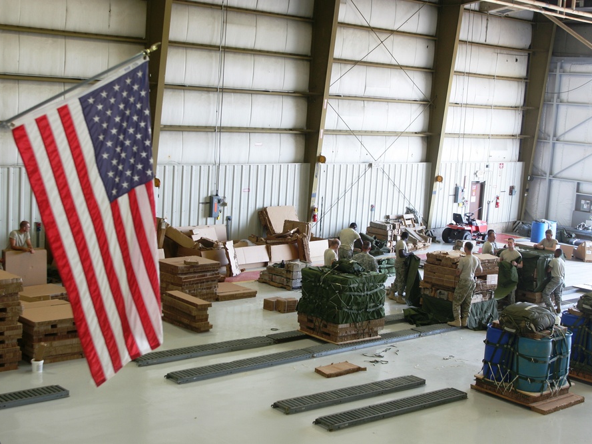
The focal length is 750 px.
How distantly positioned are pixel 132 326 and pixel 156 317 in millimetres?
222

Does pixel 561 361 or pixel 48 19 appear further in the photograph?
pixel 48 19

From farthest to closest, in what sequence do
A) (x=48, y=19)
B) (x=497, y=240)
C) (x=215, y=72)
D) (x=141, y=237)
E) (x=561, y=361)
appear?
1. (x=497, y=240)
2. (x=215, y=72)
3. (x=48, y=19)
4. (x=561, y=361)
5. (x=141, y=237)

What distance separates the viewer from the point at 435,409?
36.0ft

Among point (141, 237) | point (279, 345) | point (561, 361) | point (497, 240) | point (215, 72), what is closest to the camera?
point (141, 237)

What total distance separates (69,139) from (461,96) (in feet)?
76.3

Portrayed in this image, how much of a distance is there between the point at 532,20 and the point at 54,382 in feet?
80.9

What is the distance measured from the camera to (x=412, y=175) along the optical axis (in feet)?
85.9

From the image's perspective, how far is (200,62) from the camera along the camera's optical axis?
1973cm

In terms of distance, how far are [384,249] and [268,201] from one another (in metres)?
4.03

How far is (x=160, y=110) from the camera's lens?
18.7 m

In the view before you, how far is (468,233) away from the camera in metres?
25.8

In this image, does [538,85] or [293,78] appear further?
[538,85]

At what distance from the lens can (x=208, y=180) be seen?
66.5 feet

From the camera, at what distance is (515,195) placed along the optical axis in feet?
100

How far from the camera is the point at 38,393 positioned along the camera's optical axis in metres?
10.4

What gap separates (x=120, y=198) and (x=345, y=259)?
843cm

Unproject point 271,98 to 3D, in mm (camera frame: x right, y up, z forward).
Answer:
(-712, 3579, 21605)

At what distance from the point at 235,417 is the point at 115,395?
182 cm

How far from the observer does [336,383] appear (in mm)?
11801

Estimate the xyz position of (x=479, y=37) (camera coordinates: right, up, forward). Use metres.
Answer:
(6.70, 6.73, 27.33)

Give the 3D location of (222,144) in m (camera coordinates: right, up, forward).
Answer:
(-2.03, 2.14, 20.66)

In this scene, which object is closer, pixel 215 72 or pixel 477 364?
pixel 477 364
